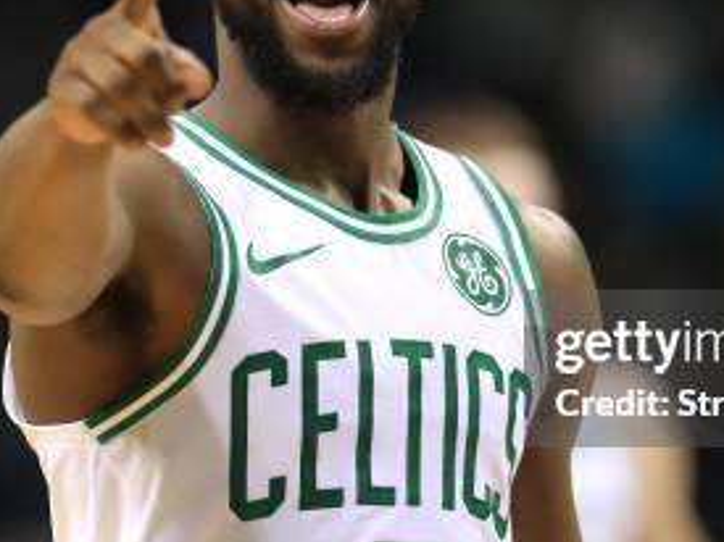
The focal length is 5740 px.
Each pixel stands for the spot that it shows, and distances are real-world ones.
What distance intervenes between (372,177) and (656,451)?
18.8ft

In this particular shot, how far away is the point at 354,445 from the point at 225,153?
65 cm

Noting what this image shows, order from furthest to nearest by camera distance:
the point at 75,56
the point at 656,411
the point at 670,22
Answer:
1. the point at 670,22
2. the point at 656,411
3. the point at 75,56

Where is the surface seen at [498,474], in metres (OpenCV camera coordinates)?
(0.20, 0.30, 8.58)

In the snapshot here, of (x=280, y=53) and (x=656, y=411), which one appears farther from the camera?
(x=656, y=411)

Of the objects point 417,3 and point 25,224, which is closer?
point 25,224

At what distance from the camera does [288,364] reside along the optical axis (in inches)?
318

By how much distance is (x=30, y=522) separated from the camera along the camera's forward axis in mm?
20238

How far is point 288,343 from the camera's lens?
810 cm

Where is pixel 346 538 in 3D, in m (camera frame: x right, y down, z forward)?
(-0.02, 0.38, 8.08)

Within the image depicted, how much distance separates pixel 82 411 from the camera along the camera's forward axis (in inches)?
312

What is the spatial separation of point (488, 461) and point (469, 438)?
0.37ft

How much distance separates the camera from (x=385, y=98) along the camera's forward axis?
29.1ft

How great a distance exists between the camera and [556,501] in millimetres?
9263

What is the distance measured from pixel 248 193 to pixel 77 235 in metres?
1.20

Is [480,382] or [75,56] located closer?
[75,56]

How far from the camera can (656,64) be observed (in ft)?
74.3

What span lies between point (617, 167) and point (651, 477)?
23.5 feet

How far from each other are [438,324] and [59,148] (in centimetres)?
150

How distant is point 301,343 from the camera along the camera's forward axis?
8120 millimetres

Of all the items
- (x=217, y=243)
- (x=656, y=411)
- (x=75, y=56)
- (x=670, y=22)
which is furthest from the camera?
(x=670, y=22)

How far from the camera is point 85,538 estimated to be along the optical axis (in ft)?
27.3

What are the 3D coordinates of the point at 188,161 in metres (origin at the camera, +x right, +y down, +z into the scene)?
(-0.25, -0.16, 8.41)
